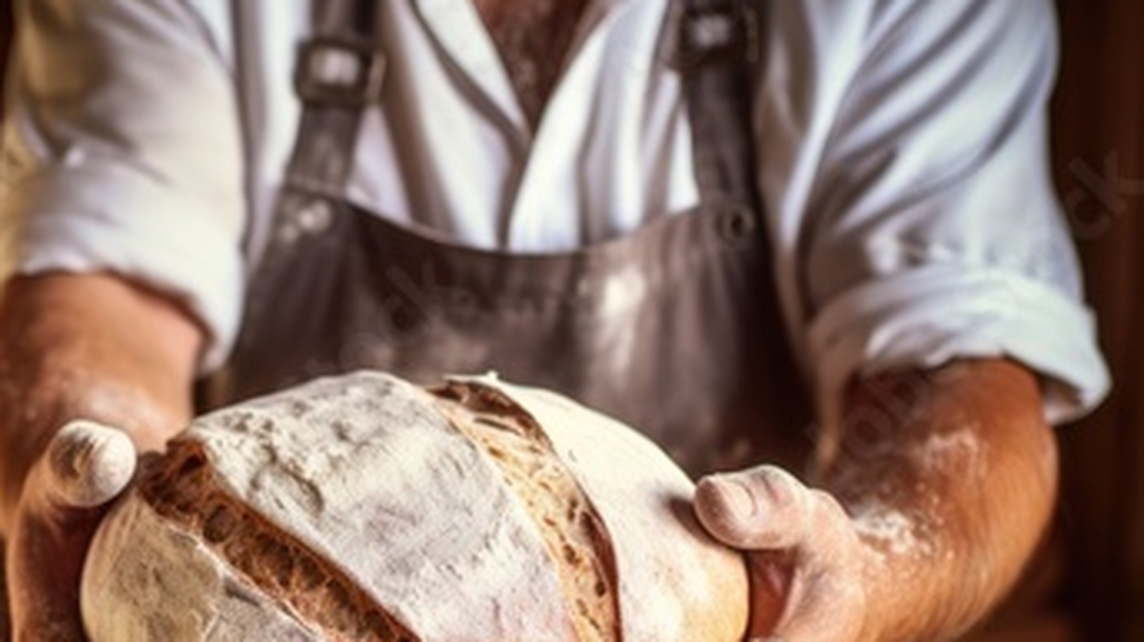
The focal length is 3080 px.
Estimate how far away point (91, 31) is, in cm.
158.8
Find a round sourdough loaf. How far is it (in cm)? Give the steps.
Pixel: (404, 587)
Endpoints: (84, 600), (743, 573)
Span in the image = sqrt((743 - 84)^2 + (600 - 573)^2) = 660 px
Actual span: about 26.0 cm
Distance from the camera = focal length * actual span / span in the image = 3080 * 26.0 / 660 = 121.3 cm
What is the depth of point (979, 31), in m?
1.506
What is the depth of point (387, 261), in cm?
156.7
